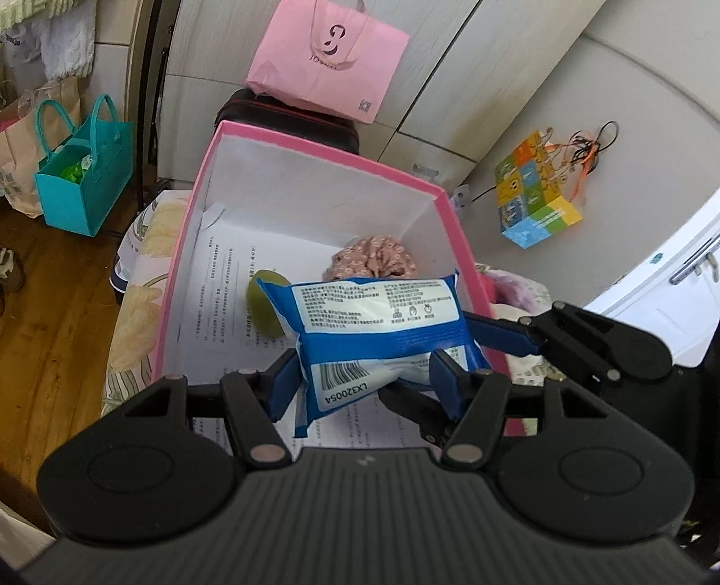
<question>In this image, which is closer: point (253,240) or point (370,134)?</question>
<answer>point (253,240)</answer>
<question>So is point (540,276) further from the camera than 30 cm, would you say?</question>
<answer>yes</answer>
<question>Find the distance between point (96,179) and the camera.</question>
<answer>approximately 61.0 cm</answer>
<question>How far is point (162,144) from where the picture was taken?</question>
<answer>approximately 83.8 cm</answer>
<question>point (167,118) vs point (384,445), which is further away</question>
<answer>point (167,118)</answer>
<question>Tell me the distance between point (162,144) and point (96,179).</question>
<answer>approximately 28.6 cm</answer>
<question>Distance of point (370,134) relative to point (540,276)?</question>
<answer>approximately 64.4 cm</answer>
